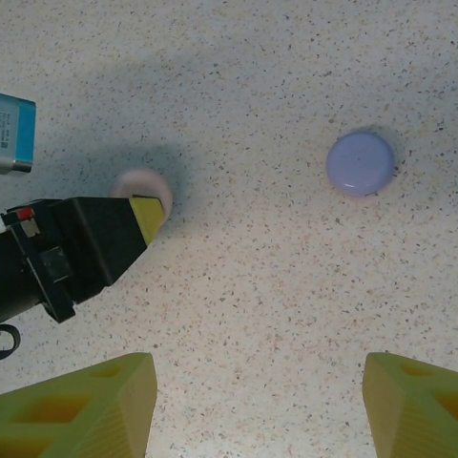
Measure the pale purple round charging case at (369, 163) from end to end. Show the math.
Physical size ≈ 4.9 cm
Opposite edges: (325, 163), (394, 163)
Apparent size = 394 - 325 = 69 px
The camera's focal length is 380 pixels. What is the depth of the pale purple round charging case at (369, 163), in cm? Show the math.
Distance = focal length · physical size / apparent size = 380 · 4.9 / 69 = 27.0 cm
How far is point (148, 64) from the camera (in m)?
0.380
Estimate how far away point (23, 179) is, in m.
0.401
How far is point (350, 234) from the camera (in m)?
0.282
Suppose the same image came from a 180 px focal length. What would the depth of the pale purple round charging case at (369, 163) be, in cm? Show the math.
Distance = focal length · physical size / apparent size = 180 · 4.9 / 69 = 12.8 cm
